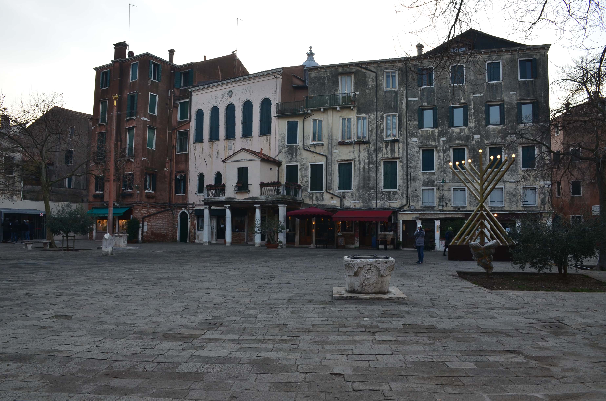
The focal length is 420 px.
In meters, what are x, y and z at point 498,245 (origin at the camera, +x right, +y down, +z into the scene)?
(7.79, 1.78, 16.84)

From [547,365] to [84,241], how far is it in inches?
1489

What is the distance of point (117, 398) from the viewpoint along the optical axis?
12.8 ft

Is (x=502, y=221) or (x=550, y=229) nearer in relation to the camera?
(x=550, y=229)

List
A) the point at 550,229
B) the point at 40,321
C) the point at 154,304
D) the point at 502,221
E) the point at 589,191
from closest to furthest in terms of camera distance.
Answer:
the point at 40,321 → the point at 154,304 → the point at 550,229 → the point at 502,221 → the point at 589,191

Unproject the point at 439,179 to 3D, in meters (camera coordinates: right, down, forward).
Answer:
(9.48, -1.46, 29.45)

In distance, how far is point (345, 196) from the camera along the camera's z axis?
31.3 metres

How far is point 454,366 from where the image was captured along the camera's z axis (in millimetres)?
4789

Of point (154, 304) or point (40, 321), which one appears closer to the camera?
point (40, 321)

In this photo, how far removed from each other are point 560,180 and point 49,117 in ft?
91.0

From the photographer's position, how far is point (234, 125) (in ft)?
116

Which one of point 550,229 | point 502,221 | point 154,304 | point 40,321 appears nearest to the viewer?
point 40,321

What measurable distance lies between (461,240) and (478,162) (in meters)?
12.2

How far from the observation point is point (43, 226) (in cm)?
3797

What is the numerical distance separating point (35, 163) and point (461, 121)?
2722 centimetres

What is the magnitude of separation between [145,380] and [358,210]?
2649 cm

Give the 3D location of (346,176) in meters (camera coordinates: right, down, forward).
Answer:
(3.27, -1.79, 31.48)

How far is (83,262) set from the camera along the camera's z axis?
17.3 metres

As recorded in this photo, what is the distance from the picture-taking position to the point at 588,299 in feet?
29.9

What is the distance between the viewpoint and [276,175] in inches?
1304

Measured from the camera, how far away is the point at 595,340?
5.93 m

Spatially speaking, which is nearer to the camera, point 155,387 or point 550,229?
point 155,387

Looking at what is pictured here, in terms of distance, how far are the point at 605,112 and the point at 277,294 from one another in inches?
432
